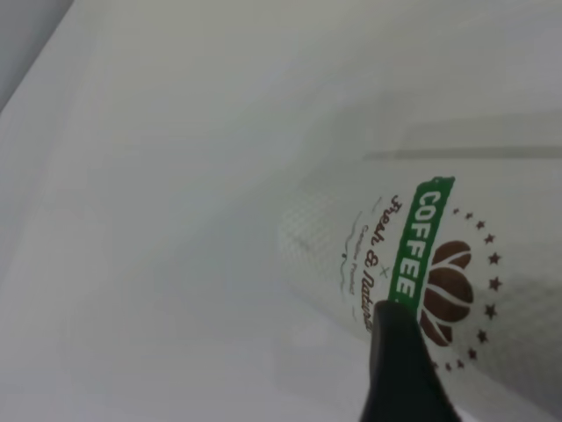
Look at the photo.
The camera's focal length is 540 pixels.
How far is the point at (204, 221) from me, looking through this camera, in m? Roughly is fine.
0.32 m
the point at (220, 290) further from lens than the point at (300, 141)
yes
What's the distance from my viewpoint to the point at (260, 266), in m? Roughly is fine.
0.29 m
Tell me how far into the scene the point at (261, 147) sits, measured from the camera. Give it in m. Roughly is fine.
0.28 m
